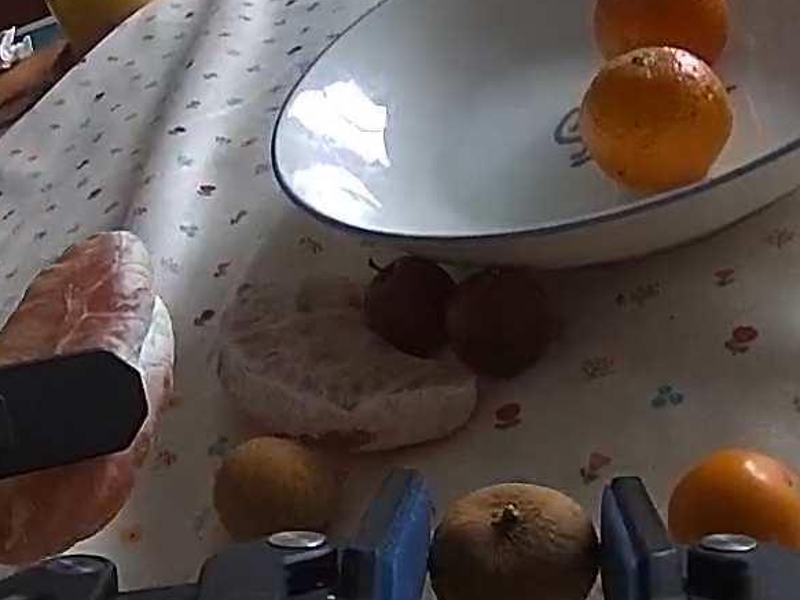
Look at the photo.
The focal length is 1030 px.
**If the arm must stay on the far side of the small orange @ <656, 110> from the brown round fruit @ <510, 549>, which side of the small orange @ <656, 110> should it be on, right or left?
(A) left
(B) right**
B

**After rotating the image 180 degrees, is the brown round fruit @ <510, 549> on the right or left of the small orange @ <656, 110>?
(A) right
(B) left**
A

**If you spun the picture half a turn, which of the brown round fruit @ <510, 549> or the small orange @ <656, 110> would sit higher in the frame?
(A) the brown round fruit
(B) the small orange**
A

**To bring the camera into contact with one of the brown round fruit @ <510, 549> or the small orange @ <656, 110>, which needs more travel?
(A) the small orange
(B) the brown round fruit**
A

